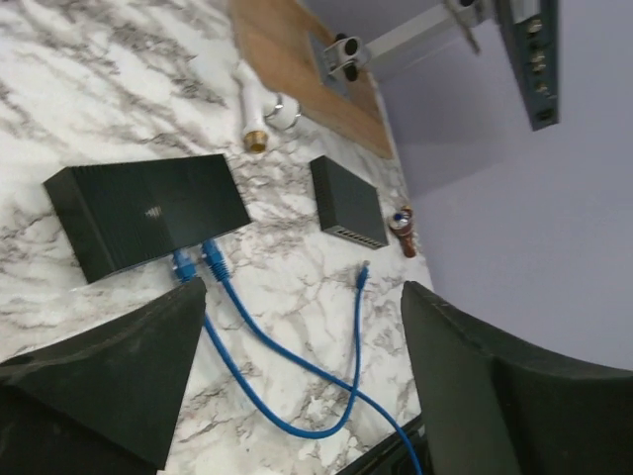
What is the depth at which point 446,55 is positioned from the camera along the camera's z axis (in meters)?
0.889

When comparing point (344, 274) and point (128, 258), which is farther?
point (344, 274)

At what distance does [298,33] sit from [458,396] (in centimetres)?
61.7

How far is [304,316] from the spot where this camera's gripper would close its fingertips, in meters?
0.265

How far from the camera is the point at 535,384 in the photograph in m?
0.057

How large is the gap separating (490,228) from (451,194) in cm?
11.1

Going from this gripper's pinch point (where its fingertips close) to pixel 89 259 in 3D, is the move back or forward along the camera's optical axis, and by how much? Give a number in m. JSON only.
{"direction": "forward", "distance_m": 0.077}

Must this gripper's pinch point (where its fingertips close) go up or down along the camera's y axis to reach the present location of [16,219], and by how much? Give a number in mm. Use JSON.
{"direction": "up", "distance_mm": 31}

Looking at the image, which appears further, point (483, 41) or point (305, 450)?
point (483, 41)

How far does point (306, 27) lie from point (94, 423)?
670 millimetres

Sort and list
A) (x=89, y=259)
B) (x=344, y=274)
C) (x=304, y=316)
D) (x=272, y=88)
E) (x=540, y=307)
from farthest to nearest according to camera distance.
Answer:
(x=540, y=307)
(x=344, y=274)
(x=272, y=88)
(x=304, y=316)
(x=89, y=259)

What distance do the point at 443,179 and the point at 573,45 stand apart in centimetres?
34.9

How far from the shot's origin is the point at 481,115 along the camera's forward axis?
837 mm

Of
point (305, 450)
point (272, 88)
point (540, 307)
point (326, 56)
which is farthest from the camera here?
point (540, 307)

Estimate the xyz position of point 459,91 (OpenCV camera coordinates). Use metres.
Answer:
(0.316, -0.339, 0.867)

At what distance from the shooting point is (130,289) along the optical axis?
25.4cm

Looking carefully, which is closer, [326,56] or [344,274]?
[344,274]

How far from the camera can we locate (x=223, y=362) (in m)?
0.301

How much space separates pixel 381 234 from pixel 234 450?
0.383 metres

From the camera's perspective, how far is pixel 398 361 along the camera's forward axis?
56.4 cm

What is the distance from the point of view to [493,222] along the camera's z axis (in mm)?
804

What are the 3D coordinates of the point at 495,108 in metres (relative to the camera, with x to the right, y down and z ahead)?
(0.376, -0.286, 0.823)

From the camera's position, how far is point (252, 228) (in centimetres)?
38.0

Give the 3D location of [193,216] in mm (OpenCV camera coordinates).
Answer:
(-92, -19, 284)

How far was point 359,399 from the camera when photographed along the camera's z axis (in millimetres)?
449

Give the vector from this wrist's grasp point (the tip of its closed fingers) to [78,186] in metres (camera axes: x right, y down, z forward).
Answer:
(-0.130, -0.050, 0.069)

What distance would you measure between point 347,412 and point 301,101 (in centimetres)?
39.2
